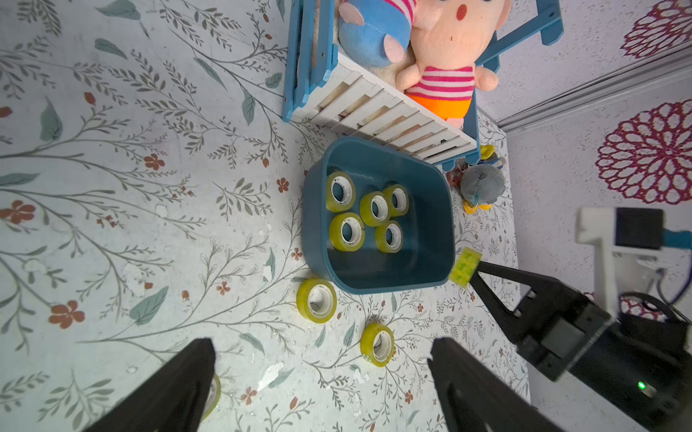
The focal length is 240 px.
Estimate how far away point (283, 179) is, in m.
0.30
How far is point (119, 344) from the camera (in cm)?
19.4
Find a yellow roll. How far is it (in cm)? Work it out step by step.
Location: (315, 299)
Edges: (296, 299), (336, 302)
Apparent size = √((336 − 296)² + (302 − 299)²) = 40 px
Real size ≈ 5.0 cm
Distance from the camera = focal length × real size / apparent size = 240 × 5.0 / 40 = 30.0 cm
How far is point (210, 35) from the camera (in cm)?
26.2
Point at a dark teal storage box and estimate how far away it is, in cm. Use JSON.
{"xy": [366, 270], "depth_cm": 35.2}
